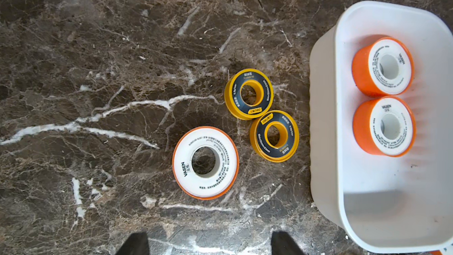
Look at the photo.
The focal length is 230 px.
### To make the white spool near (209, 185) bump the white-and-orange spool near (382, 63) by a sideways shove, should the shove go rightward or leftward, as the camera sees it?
Rightward.

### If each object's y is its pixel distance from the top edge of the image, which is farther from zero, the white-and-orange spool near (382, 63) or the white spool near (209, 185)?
The white spool.

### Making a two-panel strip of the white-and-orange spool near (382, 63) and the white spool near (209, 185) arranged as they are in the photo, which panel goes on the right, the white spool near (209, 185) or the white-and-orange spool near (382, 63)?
The white-and-orange spool.

